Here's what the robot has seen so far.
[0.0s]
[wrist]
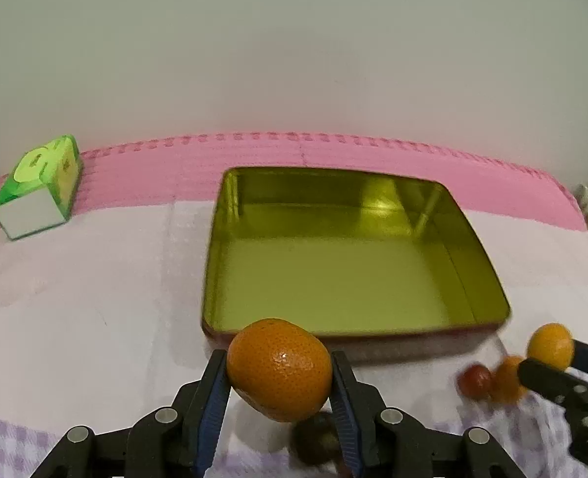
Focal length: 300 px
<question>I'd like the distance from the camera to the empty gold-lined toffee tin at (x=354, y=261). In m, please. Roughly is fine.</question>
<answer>0.27</answer>
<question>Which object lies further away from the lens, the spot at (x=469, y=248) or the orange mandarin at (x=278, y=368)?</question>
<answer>spot at (x=469, y=248)</answer>
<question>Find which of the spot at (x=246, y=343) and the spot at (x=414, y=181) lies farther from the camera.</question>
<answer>spot at (x=414, y=181)</answer>
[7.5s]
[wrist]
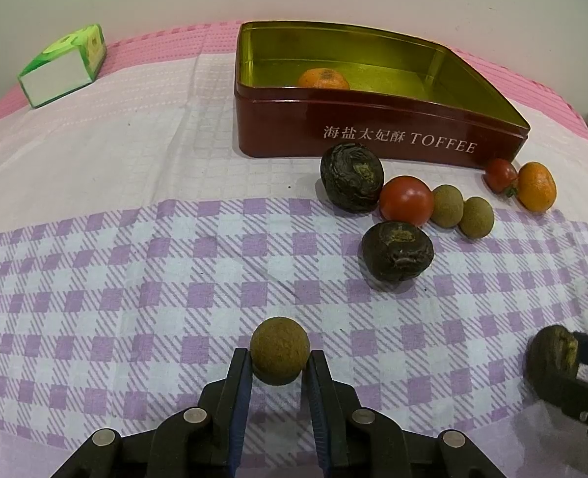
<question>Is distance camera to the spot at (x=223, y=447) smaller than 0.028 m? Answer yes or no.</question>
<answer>No.</answer>
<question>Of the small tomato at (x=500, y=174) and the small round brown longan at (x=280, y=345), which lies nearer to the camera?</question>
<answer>small round brown longan</answer>
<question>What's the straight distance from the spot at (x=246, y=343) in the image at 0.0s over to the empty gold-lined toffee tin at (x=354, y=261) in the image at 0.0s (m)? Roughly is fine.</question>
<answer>0.19</answer>
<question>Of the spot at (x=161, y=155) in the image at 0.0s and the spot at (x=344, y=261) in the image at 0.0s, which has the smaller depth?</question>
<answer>spot at (x=344, y=261) in the image at 0.0s</answer>
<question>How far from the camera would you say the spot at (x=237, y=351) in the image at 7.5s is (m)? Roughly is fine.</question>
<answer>0.11</answer>
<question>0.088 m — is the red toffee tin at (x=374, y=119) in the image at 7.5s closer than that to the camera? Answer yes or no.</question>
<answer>No.</answer>
